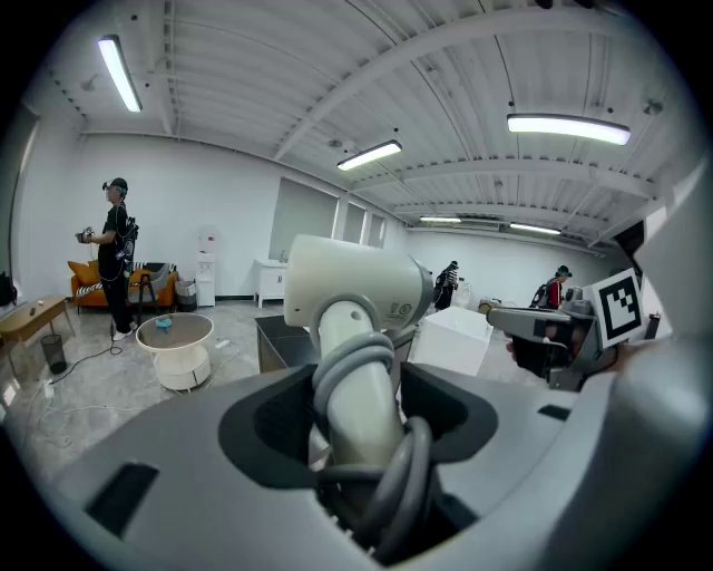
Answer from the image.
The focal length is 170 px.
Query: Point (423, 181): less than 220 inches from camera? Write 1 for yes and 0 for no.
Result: 1
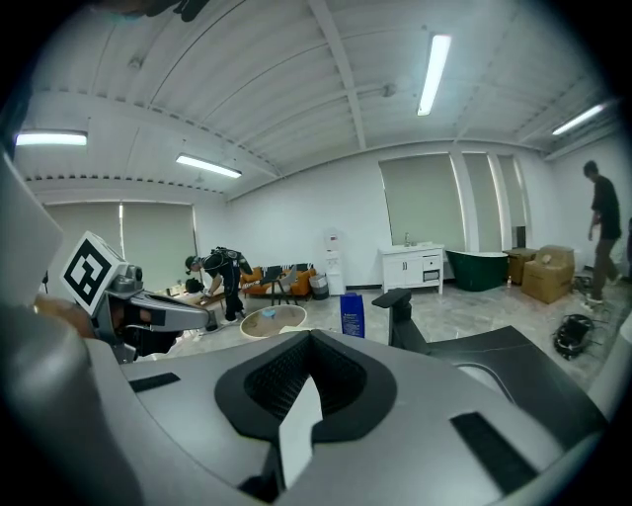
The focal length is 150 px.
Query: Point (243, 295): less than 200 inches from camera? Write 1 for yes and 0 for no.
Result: 1
